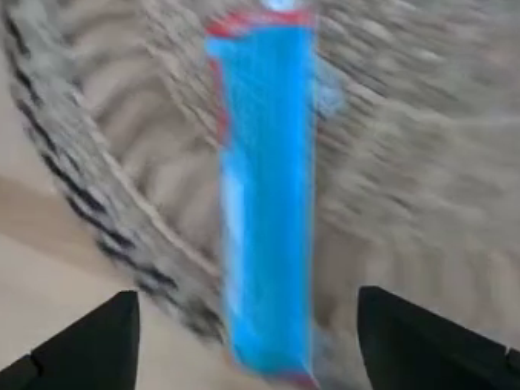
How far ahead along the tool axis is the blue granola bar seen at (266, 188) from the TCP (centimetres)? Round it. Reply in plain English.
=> The axial distance from the jaws to the blue granola bar seen at (266, 188) is 6 cm.
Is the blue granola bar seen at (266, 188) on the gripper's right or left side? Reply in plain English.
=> Relative to the end effector, the blue granola bar seen at (266, 188) falls on the right.
